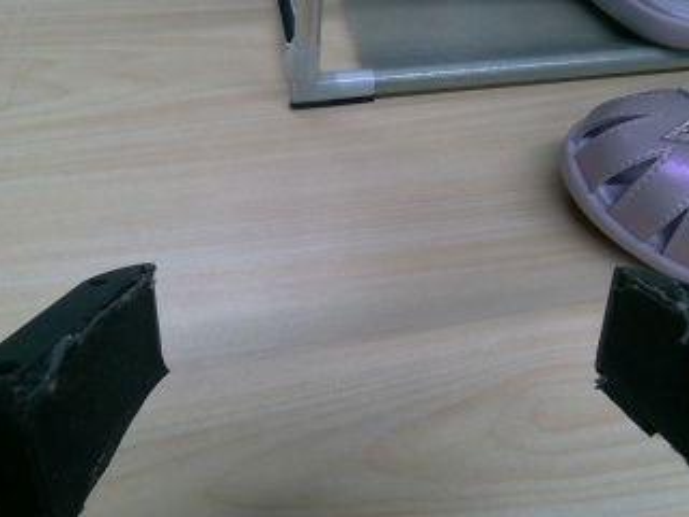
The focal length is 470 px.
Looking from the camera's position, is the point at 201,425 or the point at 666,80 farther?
the point at 666,80

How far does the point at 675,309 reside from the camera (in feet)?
0.248

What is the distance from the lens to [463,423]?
0.451 feet

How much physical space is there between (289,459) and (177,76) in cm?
17.1

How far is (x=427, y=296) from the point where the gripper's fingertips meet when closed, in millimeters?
50

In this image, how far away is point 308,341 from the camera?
0.148 m

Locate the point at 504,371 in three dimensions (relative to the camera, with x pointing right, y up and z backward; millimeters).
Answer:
(50, -35, -147)

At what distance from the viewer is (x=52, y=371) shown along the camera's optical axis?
0.062 meters

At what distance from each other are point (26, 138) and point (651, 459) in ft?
0.811

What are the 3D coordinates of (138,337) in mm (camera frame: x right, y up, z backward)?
(-37, -14, -83)

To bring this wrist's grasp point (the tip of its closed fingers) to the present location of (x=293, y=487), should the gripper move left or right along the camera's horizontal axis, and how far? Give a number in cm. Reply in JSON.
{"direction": "left", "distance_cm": 2.1}

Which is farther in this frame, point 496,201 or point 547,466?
point 496,201

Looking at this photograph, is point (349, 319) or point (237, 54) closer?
point (349, 319)

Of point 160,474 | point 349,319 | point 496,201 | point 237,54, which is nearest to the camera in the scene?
point 160,474

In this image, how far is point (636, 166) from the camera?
0.155 metres

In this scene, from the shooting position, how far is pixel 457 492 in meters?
0.127

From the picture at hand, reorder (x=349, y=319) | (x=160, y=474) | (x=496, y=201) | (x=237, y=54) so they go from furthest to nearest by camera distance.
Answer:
(x=237, y=54) → (x=496, y=201) → (x=349, y=319) → (x=160, y=474)

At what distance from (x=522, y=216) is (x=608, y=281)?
3.7 cm

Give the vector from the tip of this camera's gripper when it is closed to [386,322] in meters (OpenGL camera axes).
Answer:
(0.006, -0.013, -0.039)

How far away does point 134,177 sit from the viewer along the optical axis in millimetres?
178

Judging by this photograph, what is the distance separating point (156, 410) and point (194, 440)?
1.5 cm

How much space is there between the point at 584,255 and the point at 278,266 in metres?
0.111

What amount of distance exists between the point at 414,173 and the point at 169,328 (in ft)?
0.356

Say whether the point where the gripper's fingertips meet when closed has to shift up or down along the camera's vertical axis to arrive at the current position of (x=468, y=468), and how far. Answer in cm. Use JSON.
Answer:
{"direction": "down", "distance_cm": 5.1}

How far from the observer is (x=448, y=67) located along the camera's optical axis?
0.209 meters

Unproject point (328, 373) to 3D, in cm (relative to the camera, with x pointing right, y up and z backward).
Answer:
(-0.5, -3.5, -14.3)

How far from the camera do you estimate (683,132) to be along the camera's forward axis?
0.490 ft
